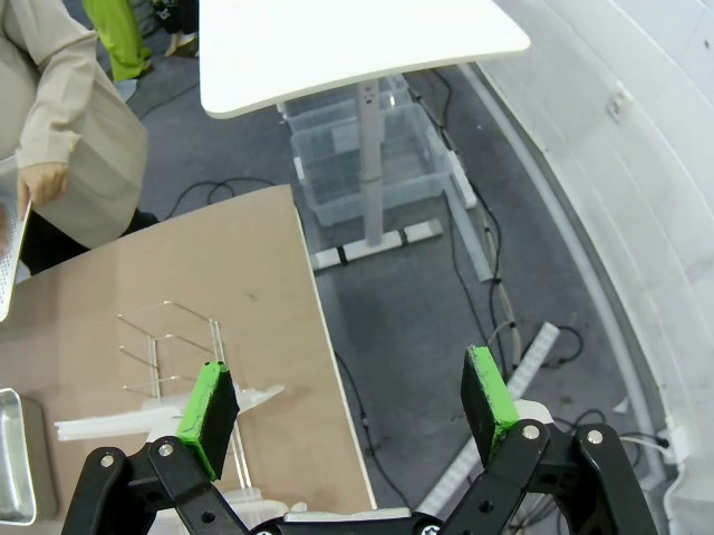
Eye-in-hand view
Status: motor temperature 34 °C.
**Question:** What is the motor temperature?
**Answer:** The motor temperature is 34 °C.

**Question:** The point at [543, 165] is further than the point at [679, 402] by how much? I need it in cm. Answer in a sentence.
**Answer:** The difference in camera distance, the point at [543, 165] minus the point at [679, 402], is 65.8 centimetres.

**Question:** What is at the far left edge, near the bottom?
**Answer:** A metal tray

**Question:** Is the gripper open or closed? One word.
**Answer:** Open

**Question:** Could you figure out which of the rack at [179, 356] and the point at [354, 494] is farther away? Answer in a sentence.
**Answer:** Seen from the camera, of the rack at [179, 356] and the point at [354, 494] the further one is the rack at [179, 356].

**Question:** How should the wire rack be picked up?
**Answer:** Grip it gently by one of its wires and lift slowly so it doesn't bend or tip.

